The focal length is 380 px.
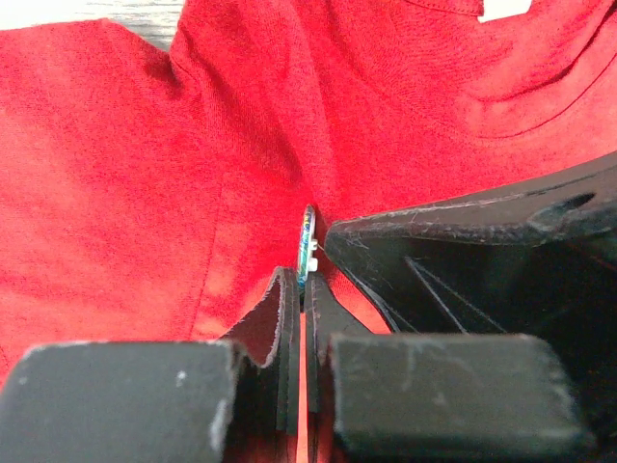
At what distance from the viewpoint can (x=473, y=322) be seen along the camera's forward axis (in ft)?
0.28

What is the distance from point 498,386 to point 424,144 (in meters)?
0.18

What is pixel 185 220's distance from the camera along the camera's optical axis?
18.3cm

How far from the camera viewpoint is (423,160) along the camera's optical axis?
20.2 cm

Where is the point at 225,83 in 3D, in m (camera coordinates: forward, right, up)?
(0.158, -0.035, 0.063)

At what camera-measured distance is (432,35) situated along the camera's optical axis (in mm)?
183

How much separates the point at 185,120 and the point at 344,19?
84 mm

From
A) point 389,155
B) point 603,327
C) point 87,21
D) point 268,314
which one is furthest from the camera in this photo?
point 389,155

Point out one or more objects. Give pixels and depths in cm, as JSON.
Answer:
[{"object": "T-shirt", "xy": [134, 194], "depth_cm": 17.4}, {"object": "brooch", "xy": [308, 237], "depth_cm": 13.0}]

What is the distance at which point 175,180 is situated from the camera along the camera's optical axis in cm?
17.6

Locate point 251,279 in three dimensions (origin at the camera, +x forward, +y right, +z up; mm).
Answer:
(194, -30, -23)

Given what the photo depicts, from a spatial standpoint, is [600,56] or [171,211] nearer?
[171,211]

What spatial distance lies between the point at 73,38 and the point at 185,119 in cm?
5.6

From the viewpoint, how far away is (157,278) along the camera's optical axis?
18.7 cm

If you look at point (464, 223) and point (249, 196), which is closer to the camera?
point (464, 223)

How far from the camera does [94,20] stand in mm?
154

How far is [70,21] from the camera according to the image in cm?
15.3

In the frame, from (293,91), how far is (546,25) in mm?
157
